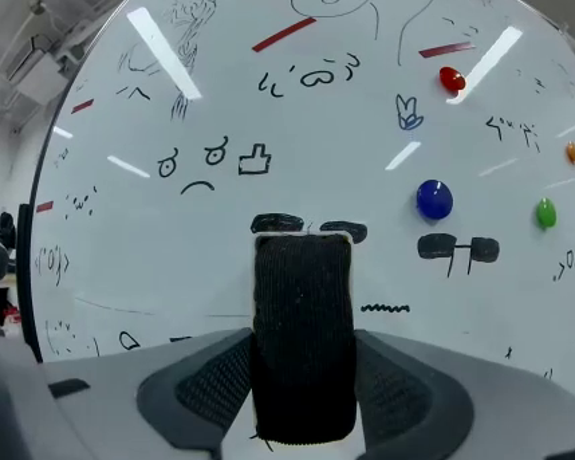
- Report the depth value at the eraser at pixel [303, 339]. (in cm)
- 8.4 cm.
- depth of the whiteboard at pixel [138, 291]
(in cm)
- 15.2 cm.
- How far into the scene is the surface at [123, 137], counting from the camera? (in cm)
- 17.3 cm.
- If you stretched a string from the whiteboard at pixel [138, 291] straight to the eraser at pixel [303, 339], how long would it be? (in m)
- 0.152 m.
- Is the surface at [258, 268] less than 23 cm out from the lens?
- Yes.
